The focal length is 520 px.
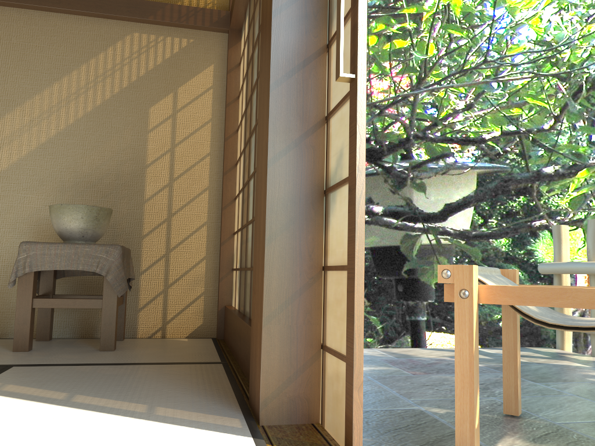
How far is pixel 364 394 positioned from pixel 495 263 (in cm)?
530

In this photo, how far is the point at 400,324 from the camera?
781cm

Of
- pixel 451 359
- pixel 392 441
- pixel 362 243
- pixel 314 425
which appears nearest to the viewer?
pixel 362 243

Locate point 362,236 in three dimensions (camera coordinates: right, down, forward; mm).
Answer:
(171, 34, 1357)

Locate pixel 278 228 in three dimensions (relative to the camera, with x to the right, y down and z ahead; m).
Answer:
(-0.06, 0.02, 1.63)

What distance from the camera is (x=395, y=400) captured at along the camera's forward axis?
91.6 inches

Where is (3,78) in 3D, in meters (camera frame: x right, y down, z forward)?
(-1.98, -0.98, 3.47)

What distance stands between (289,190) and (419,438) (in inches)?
38.6

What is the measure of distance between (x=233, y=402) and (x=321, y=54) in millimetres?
1226

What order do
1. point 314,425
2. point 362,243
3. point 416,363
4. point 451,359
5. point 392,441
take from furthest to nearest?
point 451,359
point 416,363
point 392,441
point 314,425
point 362,243

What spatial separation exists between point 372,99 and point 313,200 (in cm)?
708

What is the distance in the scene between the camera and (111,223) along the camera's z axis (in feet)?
11.6

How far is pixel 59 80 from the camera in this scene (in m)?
3.55

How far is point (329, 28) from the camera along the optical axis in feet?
5.68

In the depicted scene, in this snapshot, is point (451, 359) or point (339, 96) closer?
point (339, 96)

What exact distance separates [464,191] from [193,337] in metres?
5.19

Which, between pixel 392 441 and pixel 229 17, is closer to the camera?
pixel 392 441

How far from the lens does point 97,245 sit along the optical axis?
9.45ft

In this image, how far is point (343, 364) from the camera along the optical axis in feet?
4.72

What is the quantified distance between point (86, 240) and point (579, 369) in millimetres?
3142

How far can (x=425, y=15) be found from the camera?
8087mm

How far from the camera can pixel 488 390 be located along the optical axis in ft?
8.50
